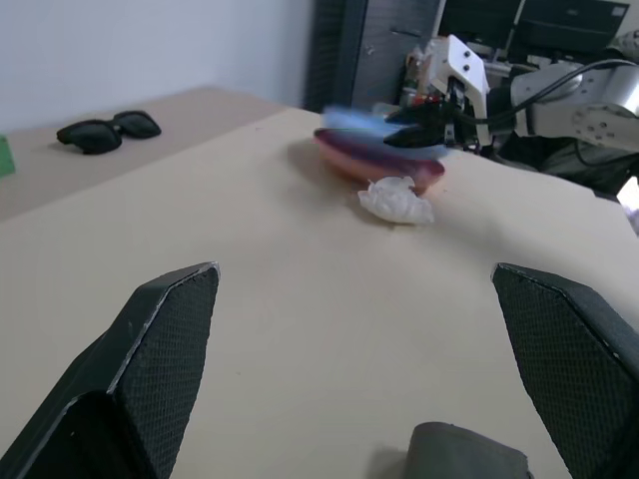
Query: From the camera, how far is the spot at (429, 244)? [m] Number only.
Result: 0.408
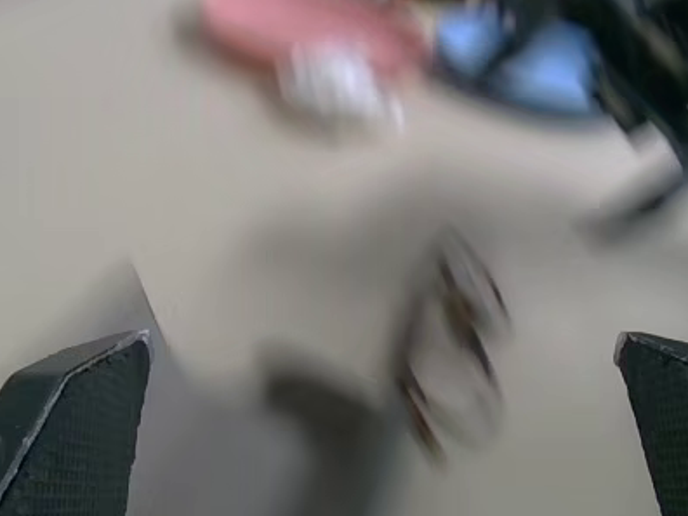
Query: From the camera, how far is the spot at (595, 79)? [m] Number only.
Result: 0.297
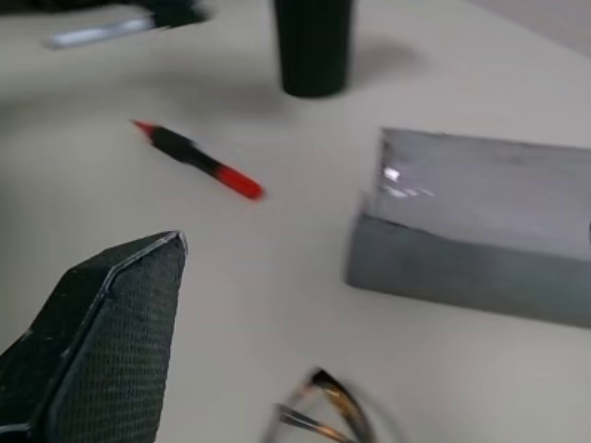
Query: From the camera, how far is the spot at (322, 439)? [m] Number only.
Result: 0.229
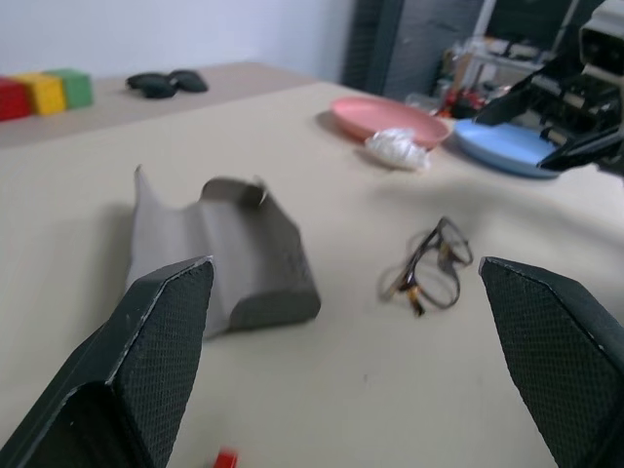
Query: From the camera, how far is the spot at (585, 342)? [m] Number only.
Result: 0.064
